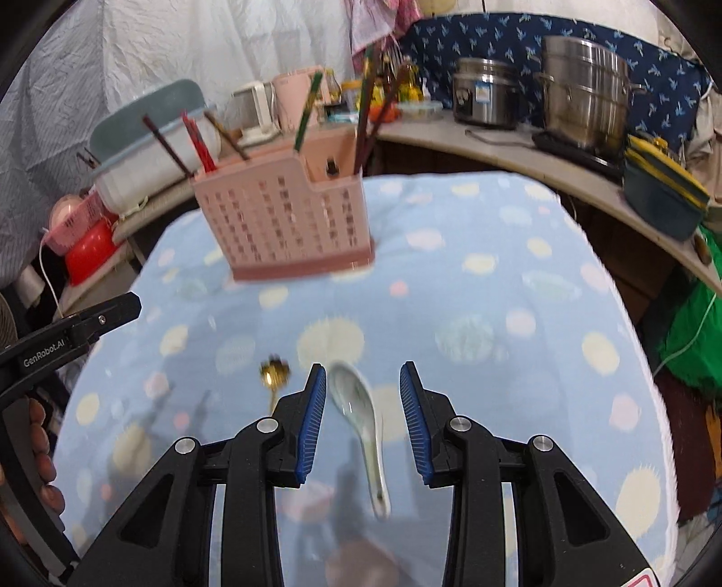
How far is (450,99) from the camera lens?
106.3 cm

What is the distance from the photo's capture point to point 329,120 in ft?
2.909

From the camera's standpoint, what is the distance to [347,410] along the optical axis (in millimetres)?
204

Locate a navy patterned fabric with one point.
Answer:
[492, 35]

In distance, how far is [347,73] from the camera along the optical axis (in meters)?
0.950

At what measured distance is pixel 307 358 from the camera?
245 mm

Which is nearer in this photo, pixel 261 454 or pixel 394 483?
pixel 261 454

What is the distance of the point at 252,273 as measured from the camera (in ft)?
1.079

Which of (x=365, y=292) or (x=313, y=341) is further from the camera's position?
(x=365, y=292)

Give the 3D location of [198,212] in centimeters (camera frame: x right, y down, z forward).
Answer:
(-34.9, -19.4, 49.9)

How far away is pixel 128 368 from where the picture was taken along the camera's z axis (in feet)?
0.847

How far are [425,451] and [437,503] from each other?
11.8 centimetres

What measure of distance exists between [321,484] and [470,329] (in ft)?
0.579

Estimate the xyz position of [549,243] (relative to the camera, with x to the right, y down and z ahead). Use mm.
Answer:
(238, -77, 294)

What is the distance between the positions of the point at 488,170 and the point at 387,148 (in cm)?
44.8

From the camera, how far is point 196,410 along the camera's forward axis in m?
0.216

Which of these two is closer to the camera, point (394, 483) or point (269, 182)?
point (394, 483)

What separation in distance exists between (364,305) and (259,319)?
115mm
